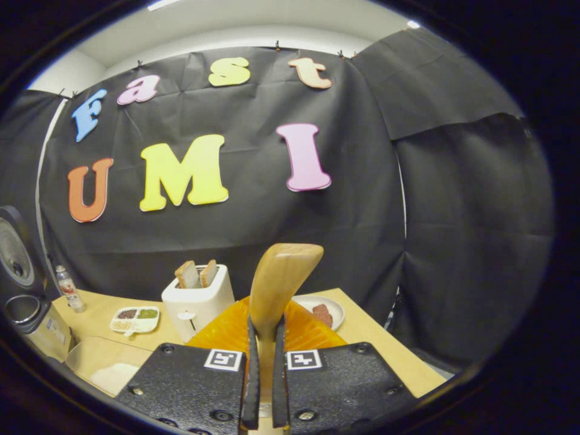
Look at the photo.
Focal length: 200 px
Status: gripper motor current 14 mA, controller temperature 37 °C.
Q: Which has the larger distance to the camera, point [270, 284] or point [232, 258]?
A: point [232, 258]
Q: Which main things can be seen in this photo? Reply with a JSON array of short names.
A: ["colorful letters", "black curtain", "toaster", "bread slices", "wooden utensil", "gripper", "table", "divided dish", "bottle", "plate"]
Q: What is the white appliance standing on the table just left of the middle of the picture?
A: It is a toaster with slices of bread sticking out of the top.
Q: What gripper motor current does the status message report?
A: The reported gripper motor current is 14 mA.
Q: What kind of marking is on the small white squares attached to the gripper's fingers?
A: They carry black, blocky square patterns like printed fiducial markers.
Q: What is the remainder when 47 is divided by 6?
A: The remainder is 5.
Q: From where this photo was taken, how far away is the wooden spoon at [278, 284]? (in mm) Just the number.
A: 95
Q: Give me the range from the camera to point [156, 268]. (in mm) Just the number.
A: 565
